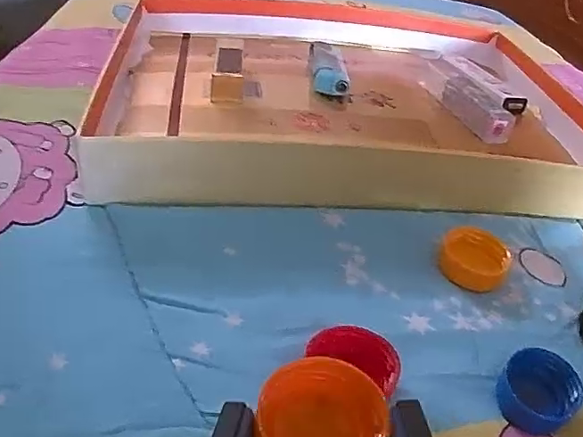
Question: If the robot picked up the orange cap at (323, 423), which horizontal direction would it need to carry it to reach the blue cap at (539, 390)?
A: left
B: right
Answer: B: right

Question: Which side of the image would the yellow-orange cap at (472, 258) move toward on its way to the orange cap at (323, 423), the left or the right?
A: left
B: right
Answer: A: left

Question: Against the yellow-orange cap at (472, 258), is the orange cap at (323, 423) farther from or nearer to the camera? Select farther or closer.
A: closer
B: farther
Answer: A: closer

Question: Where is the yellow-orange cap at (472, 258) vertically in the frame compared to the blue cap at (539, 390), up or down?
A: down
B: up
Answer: B: up

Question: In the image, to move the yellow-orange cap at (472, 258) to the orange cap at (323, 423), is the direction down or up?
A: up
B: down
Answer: B: down

